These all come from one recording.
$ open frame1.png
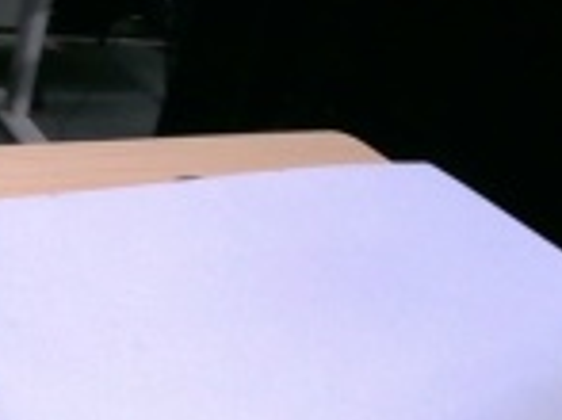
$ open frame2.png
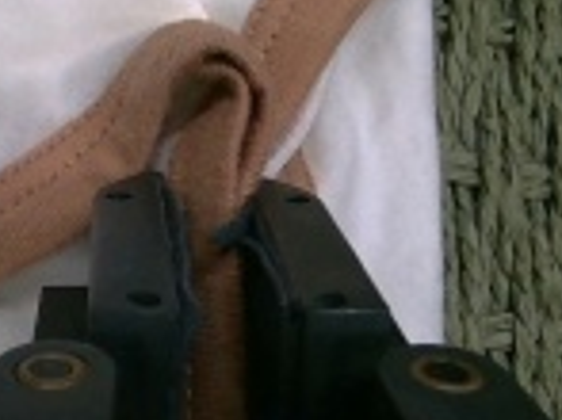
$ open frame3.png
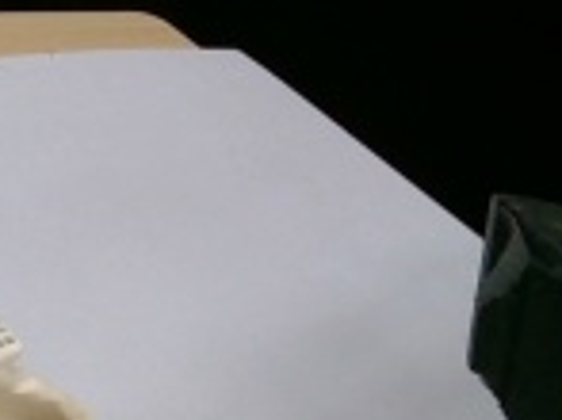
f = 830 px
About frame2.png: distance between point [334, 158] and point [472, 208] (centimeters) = 3.9
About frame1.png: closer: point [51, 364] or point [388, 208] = point [51, 364]
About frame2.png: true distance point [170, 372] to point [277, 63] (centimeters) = 4.4
